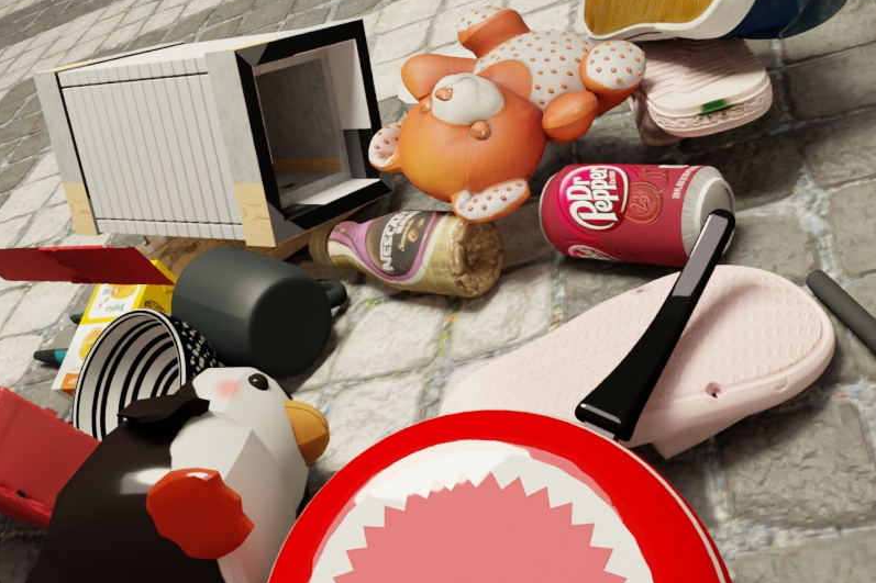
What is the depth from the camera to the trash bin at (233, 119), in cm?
83.5
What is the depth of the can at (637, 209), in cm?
65.0
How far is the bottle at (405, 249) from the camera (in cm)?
74.4
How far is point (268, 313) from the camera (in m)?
0.702
